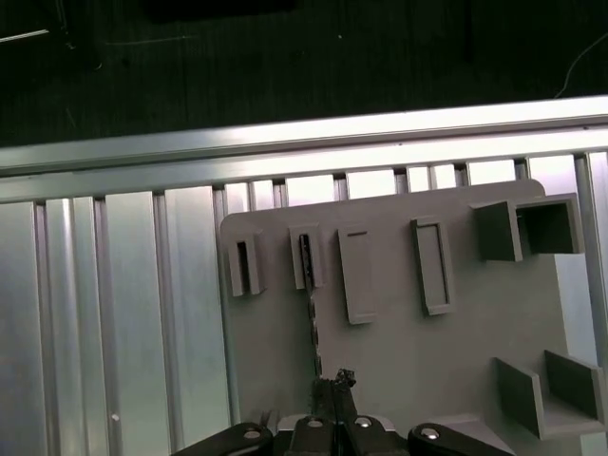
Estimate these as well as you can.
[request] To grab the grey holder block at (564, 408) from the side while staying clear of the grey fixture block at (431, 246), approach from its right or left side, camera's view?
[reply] right
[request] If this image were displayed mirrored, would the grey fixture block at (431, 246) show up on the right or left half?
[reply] left
